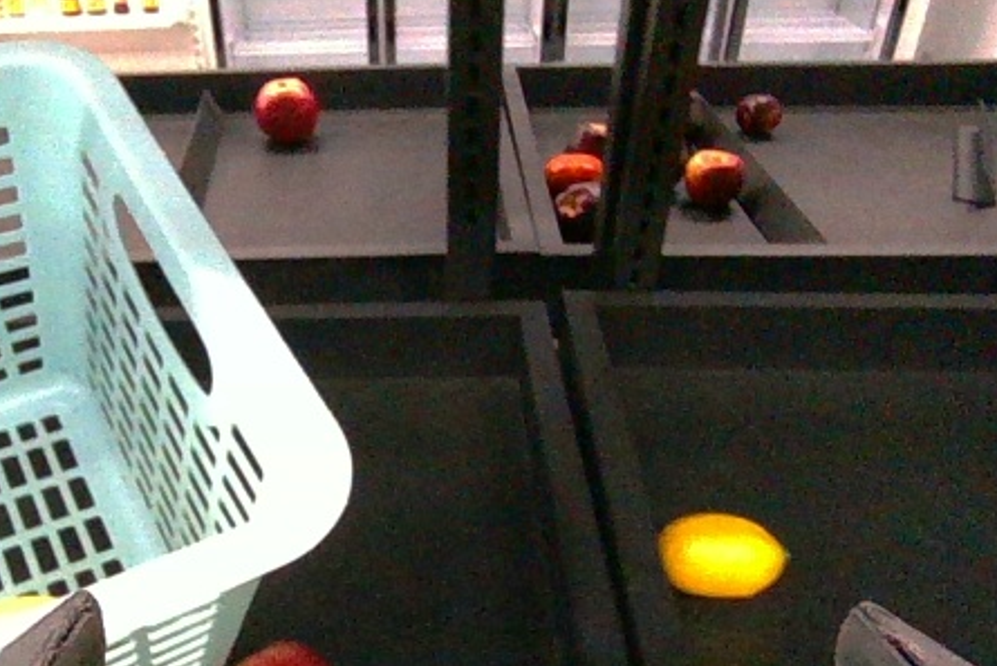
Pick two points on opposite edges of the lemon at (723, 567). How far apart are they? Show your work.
True size ≈ 5.8 cm
Endpoints: (723, 514), (723, 597)
Size in the image = 597 - 514 = 83 px
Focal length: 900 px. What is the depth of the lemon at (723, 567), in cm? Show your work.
Distance from the camera = focal length · true size / size in the image = 900 · 5.8 / 83 = 62.9 cm
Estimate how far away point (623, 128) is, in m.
0.783
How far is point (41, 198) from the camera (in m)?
0.435
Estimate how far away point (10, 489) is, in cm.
46.2
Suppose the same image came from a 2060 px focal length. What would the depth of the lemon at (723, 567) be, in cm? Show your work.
Distance from the camera = focal length · true size / size in the image = 2060 · 5.8 / 83 = 144.0 cm
